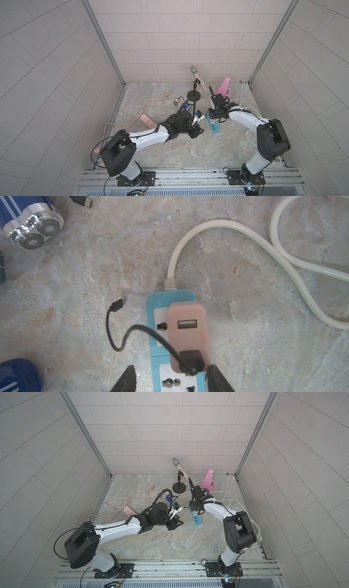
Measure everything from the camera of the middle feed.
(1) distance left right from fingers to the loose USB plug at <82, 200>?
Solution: left: 10.5 centimetres
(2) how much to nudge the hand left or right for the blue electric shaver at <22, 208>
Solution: left: 14.7 centimetres
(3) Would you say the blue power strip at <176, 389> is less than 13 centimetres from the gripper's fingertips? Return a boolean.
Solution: true
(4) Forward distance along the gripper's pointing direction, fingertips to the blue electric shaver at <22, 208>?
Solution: around 9.9 centimetres
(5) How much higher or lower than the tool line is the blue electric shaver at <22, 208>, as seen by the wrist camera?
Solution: up: 8.7 centimetres
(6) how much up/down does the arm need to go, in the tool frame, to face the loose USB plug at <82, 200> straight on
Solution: up: 9.4 centimetres
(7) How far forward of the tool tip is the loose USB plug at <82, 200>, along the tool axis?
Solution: around 13.4 centimetres
